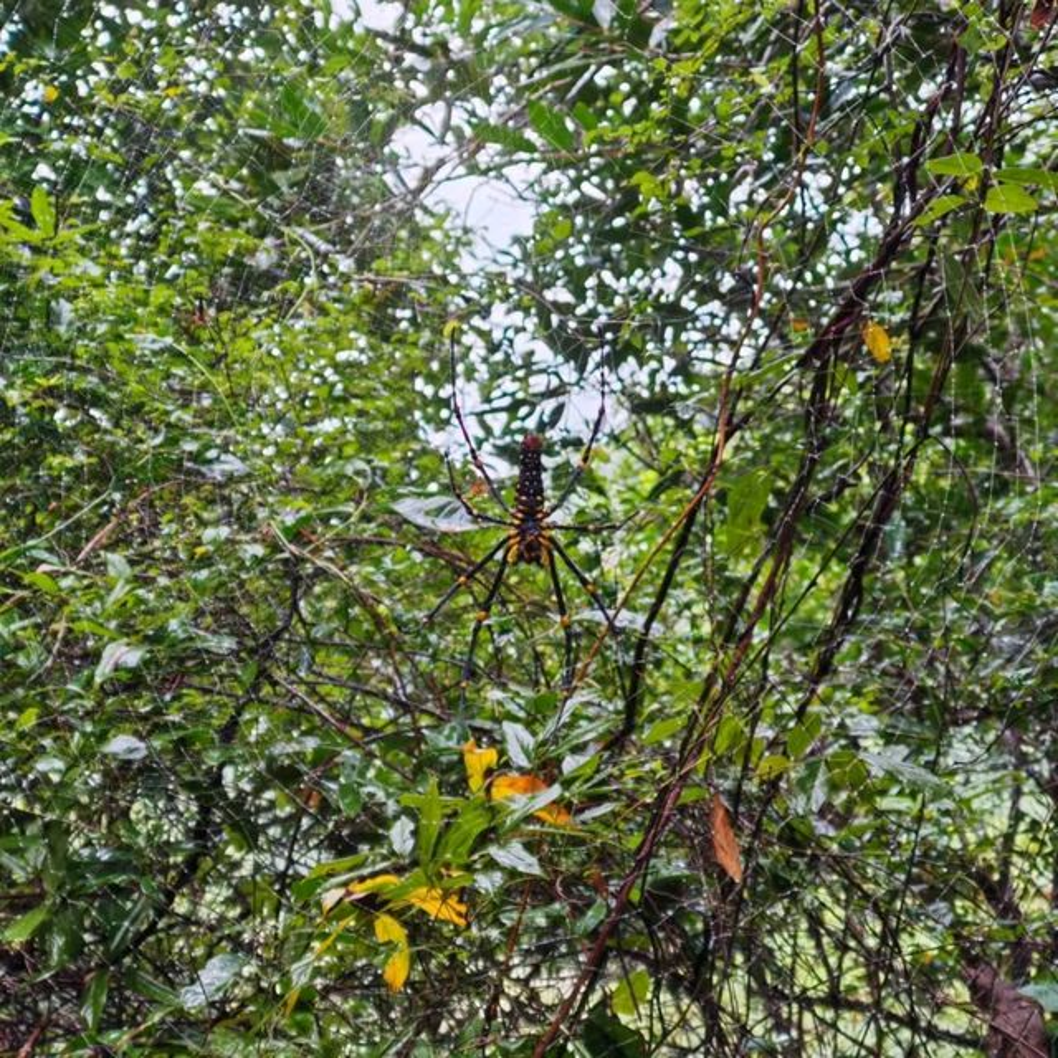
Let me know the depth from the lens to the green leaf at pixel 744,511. roughly 38.9 in
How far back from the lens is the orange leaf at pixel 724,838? roughly 35.6 in
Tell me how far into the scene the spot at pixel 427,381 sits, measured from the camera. roughly 48.9 in
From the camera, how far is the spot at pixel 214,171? roughly 46.8 in
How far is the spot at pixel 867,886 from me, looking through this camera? roughly 41.8 in
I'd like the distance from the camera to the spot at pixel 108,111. roughly 45.4 in
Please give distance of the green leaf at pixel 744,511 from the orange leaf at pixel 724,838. roughly 7.5 in
